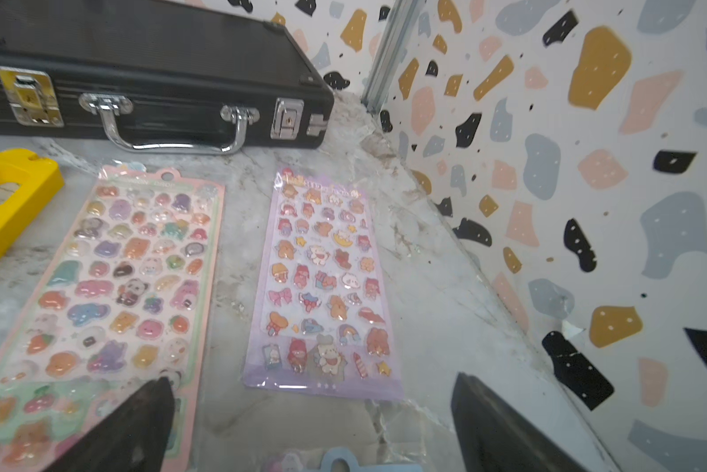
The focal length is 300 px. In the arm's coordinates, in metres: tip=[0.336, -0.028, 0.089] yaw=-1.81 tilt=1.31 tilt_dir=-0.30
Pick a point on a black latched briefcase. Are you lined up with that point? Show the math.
Black latched briefcase: pixel (68, 58)
Going straight down, the gripper lands at: (276, 457)
Gap right in the image ≈ -0.185 m
Gap up in the image ≈ 0.199 m
Image right, in the arm's axes = (cos(yaw), sin(yaw)) = (cos(-1.81), sin(-1.81)) = (-0.237, -0.972)
Image up, in the arm's axes = (-sin(yaw), cos(yaw)) = (0.972, -0.237)
Move = gap right × image right + gap up × image up = -0.185 × (-0.237, -0.972) + 0.199 × (0.972, -0.237) = (0.237, 0.133) m
Goal = tip + move = (0.336, -0.028) + (0.237, 0.133) = (0.573, 0.105) m
Distance to move = √(0.237² + 0.133²) = 0.272 m
Lined up (within 0.02 m)? 0.272 ≥ 0.02, so no
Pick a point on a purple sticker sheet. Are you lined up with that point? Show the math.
Purple sticker sheet: pixel (320, 343)
Going straight down, the gripper lands at: (276, 457)
Gap right in the image ≈ 0.022 m
Gap up in the image ≈ 0.057 m
Image right, in the arm's axes = (cos(yaw), sin(yaw)) = (cos(-1.81), sin(-1.81)) = (-0.237, -0.972)
Image up, in the arm's axes = (-sin(yaw), cos(yaw)) = (0.972, -0.237)
Move = gap right × image right + gap up × image up = 0.022 × (-0.237, -0.972) + 0.057 × (0.972, -0.237) = (0.050, -0.035) m
Goal = tip + move = (0.336, -0.028) + (0.050, -0.035) = (0.386, -0.063) m
Distance to move = √(0.050² + (-0.035)²) = 0.061 m
Lined up (within 0.02 m)? 0.061 ≥ 0.02, so no
